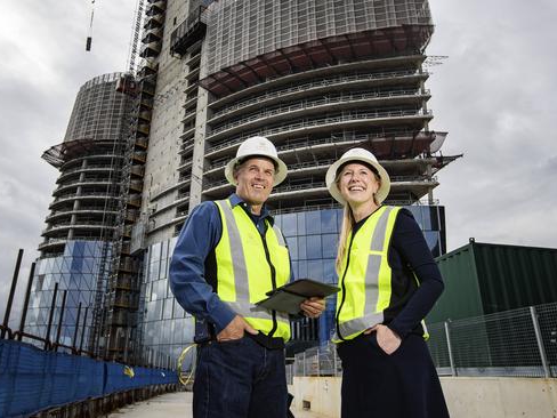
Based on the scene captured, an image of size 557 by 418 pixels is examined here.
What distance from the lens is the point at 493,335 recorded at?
677cm

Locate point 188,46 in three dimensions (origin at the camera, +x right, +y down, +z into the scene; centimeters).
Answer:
(-1216, -2202, 5301)

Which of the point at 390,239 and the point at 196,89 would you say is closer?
the point at 390,239

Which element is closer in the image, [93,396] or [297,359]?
[93,396]

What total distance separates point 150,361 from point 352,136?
2901 cm

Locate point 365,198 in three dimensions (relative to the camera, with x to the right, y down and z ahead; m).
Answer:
(0.53, -0.07, 2.45)

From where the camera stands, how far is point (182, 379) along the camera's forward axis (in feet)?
9.34

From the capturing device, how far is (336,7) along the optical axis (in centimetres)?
3975

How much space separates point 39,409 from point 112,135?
2445 inches

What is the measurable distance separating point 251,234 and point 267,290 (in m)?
0.34

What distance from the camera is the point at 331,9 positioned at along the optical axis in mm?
39702

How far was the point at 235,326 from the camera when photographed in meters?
1.83

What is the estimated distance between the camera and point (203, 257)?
2.05 m

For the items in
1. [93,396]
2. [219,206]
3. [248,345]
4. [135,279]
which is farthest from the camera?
[135,279]

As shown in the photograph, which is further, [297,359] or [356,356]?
[297,359]

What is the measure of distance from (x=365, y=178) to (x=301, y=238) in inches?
1177

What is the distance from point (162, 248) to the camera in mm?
42206

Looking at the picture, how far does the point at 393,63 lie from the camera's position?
37629 mm

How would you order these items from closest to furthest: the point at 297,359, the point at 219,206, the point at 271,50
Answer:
the point at 219,206 < the point at 297,359 < the point at 271,50

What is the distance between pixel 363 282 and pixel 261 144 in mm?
1040

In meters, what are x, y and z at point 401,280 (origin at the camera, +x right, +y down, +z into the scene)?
(0.64, 0.37, 2.10)

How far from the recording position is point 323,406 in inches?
478

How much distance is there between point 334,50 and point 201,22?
836 inches
